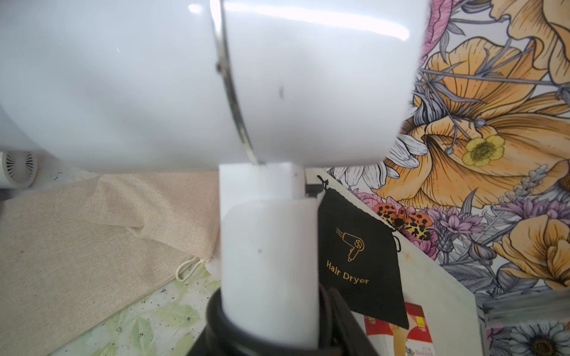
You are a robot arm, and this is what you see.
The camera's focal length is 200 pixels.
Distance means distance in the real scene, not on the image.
distance from the spot at pixel 221,344 to the spot at pixel 490,48 is roughly 52.6 centimeters
The distance separating the spot at pixel 50,288 and the spot at pixel 454,255 is roughly 81.0 centimeters.
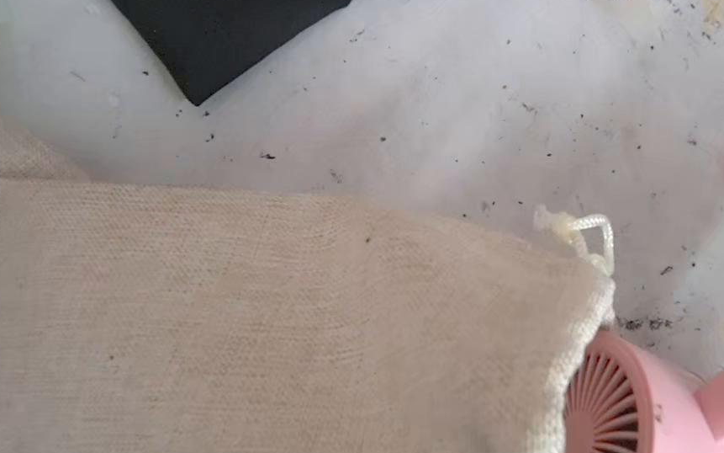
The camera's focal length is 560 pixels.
distance from the spot at pixel 235,33 to the spot at pixel 558,408 is roughly 23.0 centimeters
The distance separating the spot at pixel 301,113 and the spot at pixel 504,91 is roughly 9.9 centimeters.
